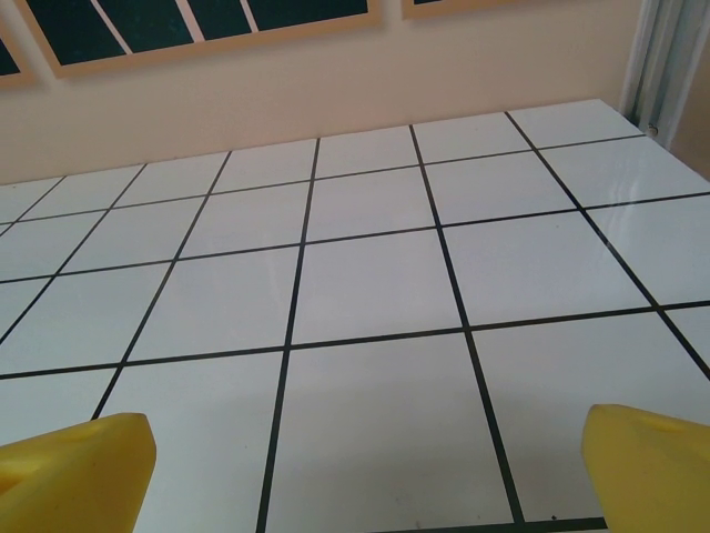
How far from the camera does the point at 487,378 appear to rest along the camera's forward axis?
212 mm

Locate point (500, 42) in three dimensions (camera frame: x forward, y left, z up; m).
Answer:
(0.421, -0.142, 0.221)

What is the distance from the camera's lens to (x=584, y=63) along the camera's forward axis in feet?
1.42

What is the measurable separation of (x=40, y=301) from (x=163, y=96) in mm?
245

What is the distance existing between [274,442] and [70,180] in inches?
17.50

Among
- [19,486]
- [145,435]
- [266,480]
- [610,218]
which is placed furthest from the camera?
[610,218]

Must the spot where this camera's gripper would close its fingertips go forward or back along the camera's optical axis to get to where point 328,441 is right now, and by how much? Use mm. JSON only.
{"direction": "forward", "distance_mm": 106}

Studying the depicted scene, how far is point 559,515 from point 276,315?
0.18 meters

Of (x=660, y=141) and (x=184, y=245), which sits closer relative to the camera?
(x=184, y=245)

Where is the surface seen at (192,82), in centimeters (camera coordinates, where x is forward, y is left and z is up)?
(44.3, 16.5, 19.2)

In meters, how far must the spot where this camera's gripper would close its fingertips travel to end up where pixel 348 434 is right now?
0.12

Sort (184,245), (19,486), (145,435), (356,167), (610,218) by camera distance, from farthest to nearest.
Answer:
(356,167), (184,245), (610,218), (145,435), (19,486)

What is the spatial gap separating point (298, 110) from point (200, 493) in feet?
1.25

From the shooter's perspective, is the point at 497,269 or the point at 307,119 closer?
the point at 497,269

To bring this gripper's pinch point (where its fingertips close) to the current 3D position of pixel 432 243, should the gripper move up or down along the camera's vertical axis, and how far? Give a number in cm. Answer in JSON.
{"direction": "up", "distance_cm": 5.3}

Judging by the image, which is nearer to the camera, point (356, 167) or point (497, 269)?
point (497, 269)

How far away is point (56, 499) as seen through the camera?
0.07 meters

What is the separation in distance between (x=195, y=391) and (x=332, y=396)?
75 mm

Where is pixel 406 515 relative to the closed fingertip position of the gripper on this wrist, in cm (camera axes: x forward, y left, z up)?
(7.6, -1.8, -6.1)

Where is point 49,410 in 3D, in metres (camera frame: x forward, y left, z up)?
(0.237, 0.167, -0.076)

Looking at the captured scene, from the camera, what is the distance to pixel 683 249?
0.858 ft

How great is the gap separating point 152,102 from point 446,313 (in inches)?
15.33

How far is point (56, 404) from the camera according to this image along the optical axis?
239mm

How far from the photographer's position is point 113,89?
1.464ft

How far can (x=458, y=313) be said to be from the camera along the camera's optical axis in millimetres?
248

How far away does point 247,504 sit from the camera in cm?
18.2

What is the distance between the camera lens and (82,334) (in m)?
0.28
